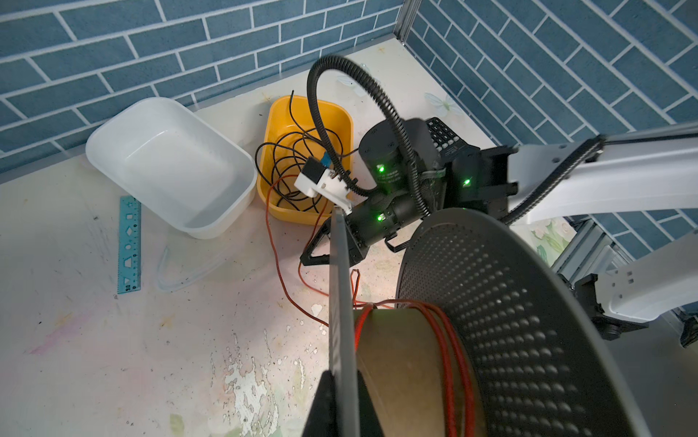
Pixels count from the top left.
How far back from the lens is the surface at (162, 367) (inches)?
About 14.1 in
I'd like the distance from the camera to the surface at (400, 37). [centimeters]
About 76.1 cm
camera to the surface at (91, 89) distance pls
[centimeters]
About 41.1 cm
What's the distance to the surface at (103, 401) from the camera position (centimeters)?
About 33.3 cm
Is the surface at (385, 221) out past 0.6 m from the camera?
No
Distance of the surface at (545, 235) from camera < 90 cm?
Yes
